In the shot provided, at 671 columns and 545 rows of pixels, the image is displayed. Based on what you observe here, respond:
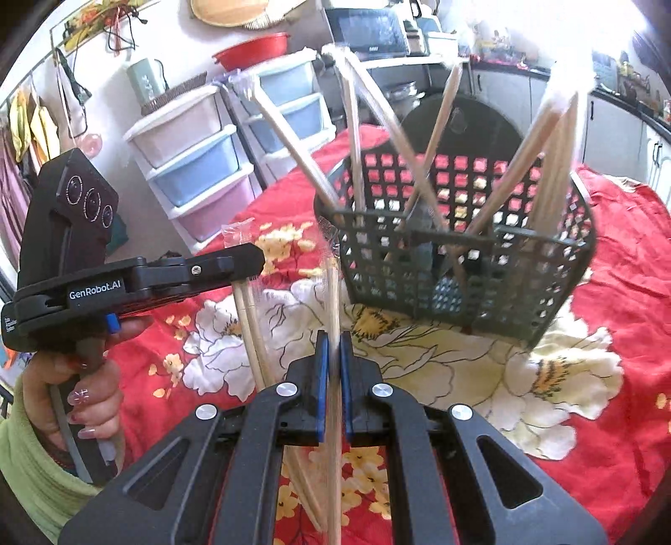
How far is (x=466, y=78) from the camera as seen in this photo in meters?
1.201

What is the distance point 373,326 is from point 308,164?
0.135m

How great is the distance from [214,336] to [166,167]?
2.274 ft

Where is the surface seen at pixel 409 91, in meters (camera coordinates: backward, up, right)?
(-0.982, 0.906, 0.373)

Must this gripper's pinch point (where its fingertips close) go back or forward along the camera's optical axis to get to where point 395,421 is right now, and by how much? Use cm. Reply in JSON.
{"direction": "back", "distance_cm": 6.7}

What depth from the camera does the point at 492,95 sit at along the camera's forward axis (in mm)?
1167

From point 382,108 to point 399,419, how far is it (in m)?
0.158

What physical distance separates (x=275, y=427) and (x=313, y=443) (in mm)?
14

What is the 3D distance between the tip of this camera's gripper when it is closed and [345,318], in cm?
9.6

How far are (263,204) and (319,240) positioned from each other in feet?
0.580

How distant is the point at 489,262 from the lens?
0.130 m

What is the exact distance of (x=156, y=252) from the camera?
0.952 metres

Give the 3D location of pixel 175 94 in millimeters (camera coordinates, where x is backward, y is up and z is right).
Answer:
(-559, 589, -510)

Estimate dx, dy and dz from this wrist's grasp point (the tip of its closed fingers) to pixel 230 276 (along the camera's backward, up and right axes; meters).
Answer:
(-0.005, 0.036, -0.058)

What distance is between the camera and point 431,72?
1393 millimetres

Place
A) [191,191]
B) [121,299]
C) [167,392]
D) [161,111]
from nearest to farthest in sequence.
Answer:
[121,299] → [167,392] → [161,111] → [191,191]

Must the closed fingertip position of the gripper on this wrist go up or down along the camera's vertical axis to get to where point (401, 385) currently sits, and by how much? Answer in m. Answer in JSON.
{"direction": "down", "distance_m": 0.043}

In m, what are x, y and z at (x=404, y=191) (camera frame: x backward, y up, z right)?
(-0.204, 0.072, 0.060)

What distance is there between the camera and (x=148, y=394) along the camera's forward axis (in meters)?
0.217

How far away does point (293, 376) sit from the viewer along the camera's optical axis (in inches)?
3.45

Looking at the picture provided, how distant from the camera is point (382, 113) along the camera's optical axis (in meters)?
0.133

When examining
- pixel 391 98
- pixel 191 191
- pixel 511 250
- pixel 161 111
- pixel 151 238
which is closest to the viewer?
pixel 511 250

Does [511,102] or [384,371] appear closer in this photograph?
[384,371]

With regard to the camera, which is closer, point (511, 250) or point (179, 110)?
point (511, 250)

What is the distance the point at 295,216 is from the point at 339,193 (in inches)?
7.68

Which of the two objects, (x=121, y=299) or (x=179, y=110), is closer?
(x=121, y=299)

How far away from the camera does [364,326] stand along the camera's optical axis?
0.213 m
